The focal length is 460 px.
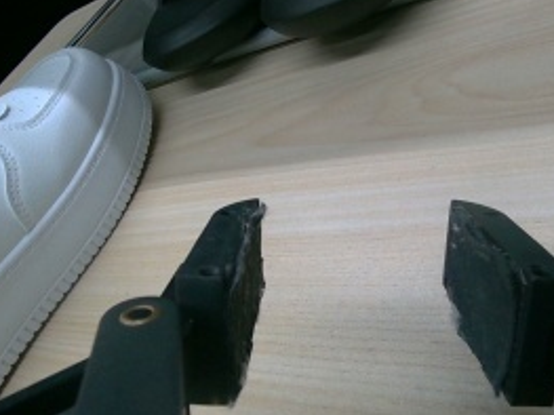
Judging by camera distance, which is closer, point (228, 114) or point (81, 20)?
point (228, 114)

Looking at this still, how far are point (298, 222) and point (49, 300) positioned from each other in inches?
4.97

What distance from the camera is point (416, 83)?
0.605 ft

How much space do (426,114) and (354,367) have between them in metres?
0.098

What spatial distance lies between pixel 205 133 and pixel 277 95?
44mm

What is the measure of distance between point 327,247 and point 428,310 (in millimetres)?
44

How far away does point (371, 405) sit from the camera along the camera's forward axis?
0.118 meters

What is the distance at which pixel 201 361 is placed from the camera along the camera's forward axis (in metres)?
0.077

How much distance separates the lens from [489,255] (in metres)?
0.077

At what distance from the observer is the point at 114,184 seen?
0.239 metres

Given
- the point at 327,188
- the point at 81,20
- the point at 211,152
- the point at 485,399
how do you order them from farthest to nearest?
the point at 81,20 → the point at 211,152 → the point at 327,188 → the point at 485,399

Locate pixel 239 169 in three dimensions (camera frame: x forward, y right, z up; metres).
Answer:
(0.213, -0.017, 0.017)

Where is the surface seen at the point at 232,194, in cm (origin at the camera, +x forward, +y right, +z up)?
(20.4, -1.9, 0.6)

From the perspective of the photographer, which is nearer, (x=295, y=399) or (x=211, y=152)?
(x=295, y=399)

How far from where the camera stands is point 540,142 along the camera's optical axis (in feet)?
0.448

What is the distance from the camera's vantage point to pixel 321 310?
14.3 centimetres

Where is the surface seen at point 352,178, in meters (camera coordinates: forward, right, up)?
(0.171, 0.029, 0.011)

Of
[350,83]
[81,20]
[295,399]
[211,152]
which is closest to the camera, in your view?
[295,399]

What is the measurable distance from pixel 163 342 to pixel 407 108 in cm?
14.4

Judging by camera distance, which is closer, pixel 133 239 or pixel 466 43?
pixel 466 43

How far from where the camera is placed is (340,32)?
0.784 feet

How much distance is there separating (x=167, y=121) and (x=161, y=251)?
0.106 m

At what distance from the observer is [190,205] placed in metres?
0.216
